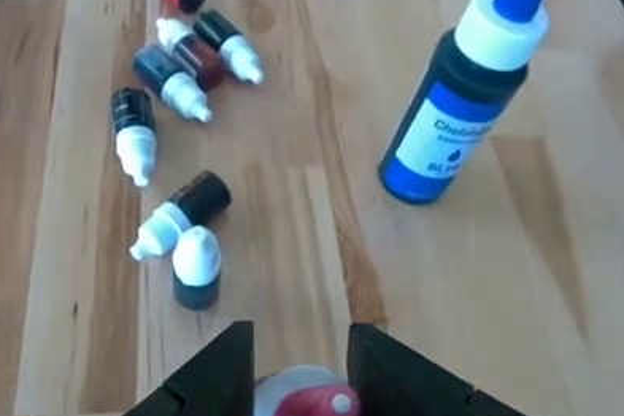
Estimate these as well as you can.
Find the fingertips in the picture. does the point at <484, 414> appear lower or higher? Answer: lower
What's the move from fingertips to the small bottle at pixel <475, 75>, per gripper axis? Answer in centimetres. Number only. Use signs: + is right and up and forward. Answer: (6.6, 5.5, 9.9)
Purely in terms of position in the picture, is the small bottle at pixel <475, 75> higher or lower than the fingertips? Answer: higher
